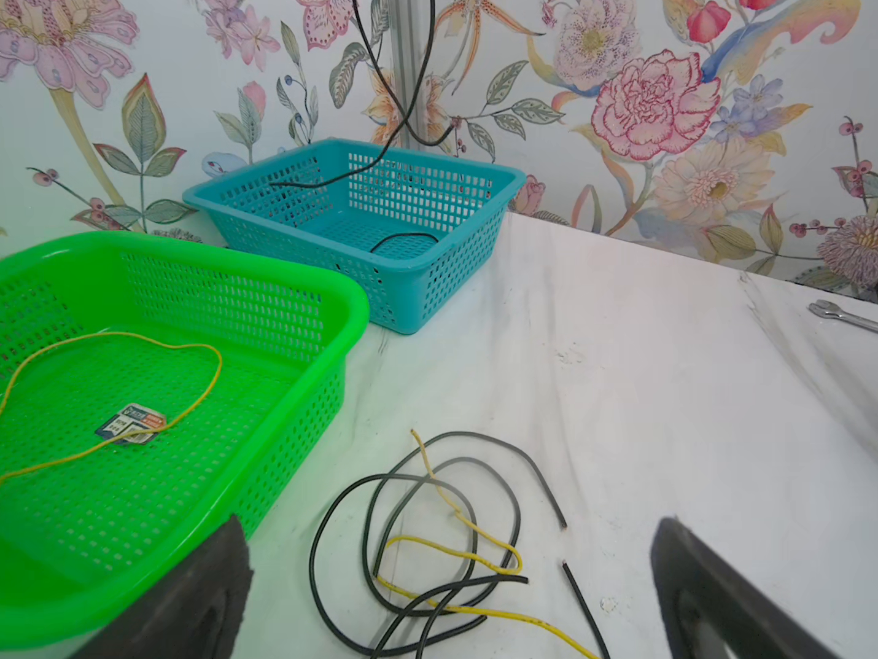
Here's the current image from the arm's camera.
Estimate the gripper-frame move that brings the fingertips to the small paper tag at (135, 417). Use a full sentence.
The hand-frame displacement from the fingertips to the small paper tag at (135, 417) is 271 millimeters left, 149 millimeters down and 215 millimeters forward.
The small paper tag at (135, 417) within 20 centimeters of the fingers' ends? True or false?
false
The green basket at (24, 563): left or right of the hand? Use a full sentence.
To center on the green basket at (24, 563), the arm must translate left.
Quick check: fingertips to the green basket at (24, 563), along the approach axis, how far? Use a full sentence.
Depth-wise, along the approach, the green basket at (24, 563) lies in front of the fingers by 103 millimeters.
